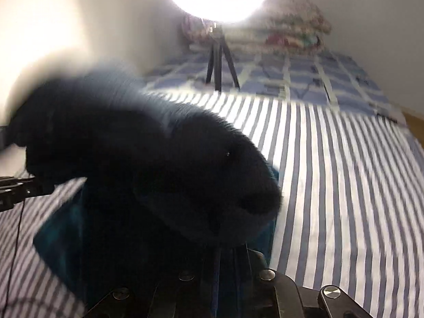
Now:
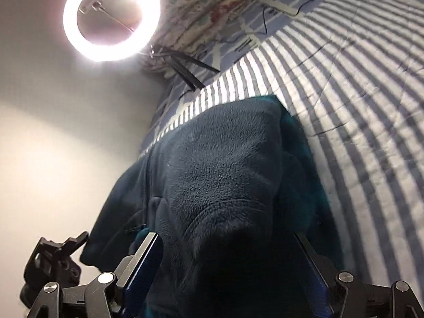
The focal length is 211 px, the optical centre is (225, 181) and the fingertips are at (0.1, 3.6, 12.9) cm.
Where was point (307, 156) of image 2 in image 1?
[272, 228]
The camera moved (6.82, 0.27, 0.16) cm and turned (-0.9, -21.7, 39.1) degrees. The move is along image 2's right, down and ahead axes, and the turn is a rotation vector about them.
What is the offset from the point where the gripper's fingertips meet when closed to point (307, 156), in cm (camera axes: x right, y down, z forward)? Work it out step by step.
Same point in image 1: (272, 228)
Lens distortion: small
Without the rotation = (272, 228) rotated by (0.9, 21.7, -39.1) degrees = (386, 156)
Parallax in x = 386 - 307 = 79 px
Pixels from centre = 386 - 225 = 161 px
Depth = (focal length * move right - pixels from centre * move ahead) / parallax = (211 * 6.82 - 161 * 0.16) / 79 = (1439.02 - 25.76) / 79 = 1413.26 / 79 = 17.9 cm
Right of the camera ≈ 7.4 cm
Down from the camera ≈ -2.2 cm
Offset = (right, down, depth) - fingertips = (7.4, -2.2, 17.9) - (0.1, 3.6, 12.9) = (7.3, -5.8, 5.0) cm
Between the fingers? no
